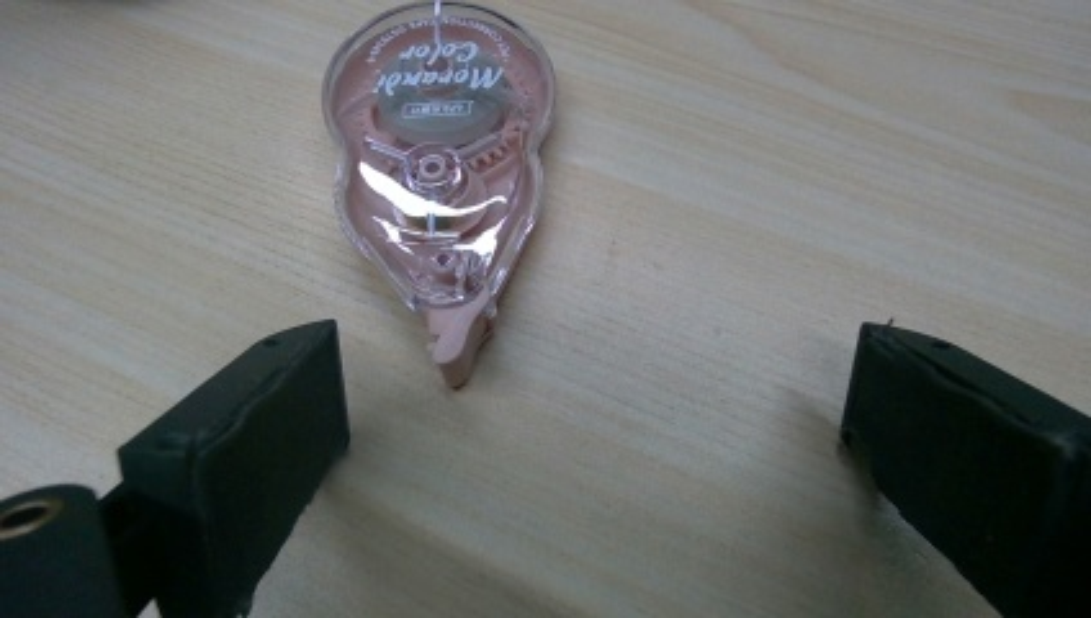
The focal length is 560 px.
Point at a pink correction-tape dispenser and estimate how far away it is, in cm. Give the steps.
Pixel: (438, 91)
Edge pixels: (335, 194), (539, 194)
Apparent size = 539 - 335 = 204 px
Actual size ~ 4.2 cm
Distance = focal length * actual size / apparent size = 560 * 4.2 / 204 = 11.5 cm
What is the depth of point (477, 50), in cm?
12.8
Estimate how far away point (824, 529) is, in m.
0.097
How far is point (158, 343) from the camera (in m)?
0.111
